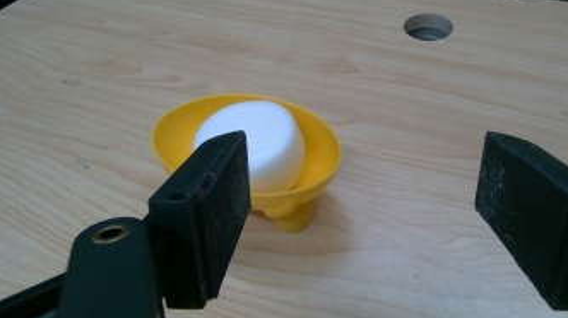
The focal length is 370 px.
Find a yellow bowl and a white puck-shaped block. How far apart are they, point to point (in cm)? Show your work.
Yellow bowl: at (286, 207), depth ≈ 21.1 cm
White puck-shaped block: at (262, 118), depth ≈ 22.8 cm
Gap across the image ≈ 5.4 cm
Depth gap = 22.8 - 21.1 = 1.7 cm
Distance = sqrt(gap across the image^2 + depth gap^2) = sqrt(5.4^2 + 1.7^2) = 5.7 cm
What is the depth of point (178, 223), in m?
0.068
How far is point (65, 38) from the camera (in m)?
0.432
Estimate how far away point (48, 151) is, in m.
0.315
